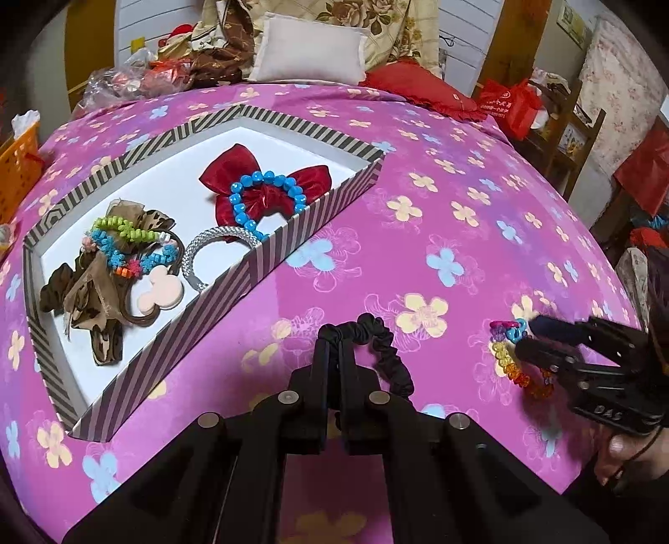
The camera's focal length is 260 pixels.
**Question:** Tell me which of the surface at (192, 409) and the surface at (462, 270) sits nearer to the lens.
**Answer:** the surface at (192, 409)

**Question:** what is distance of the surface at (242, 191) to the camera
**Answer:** 7.3 in

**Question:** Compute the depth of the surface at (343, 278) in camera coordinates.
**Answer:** 7.2 in

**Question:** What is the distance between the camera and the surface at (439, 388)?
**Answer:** 5.7 in

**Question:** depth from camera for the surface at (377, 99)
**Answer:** 20.4 in

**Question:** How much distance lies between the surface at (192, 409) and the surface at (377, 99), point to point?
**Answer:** 27.1 in

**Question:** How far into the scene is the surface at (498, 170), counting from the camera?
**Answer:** 15.9 in

